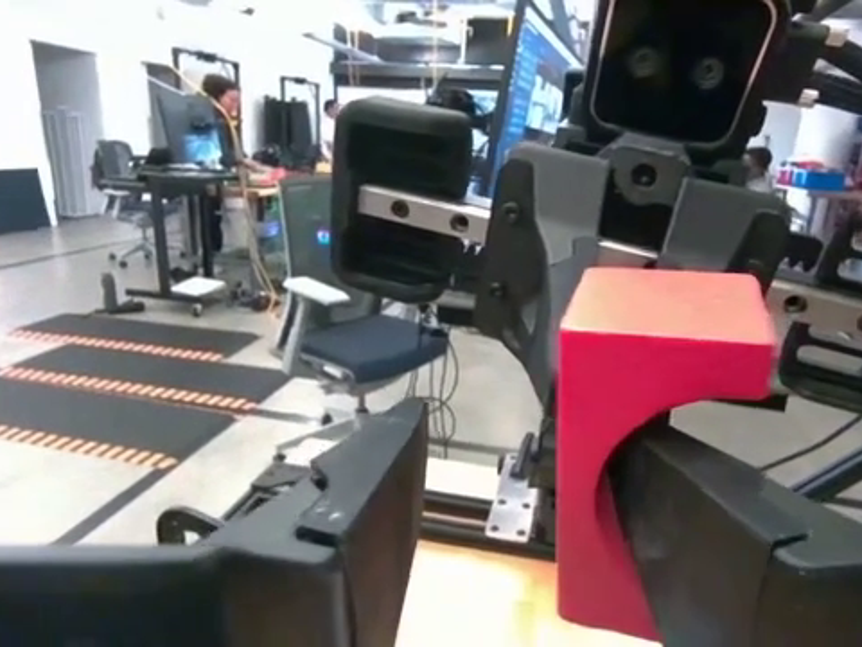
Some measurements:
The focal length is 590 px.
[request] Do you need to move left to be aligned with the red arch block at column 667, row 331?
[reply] No.
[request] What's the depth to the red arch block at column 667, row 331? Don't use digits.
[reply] Three inches.
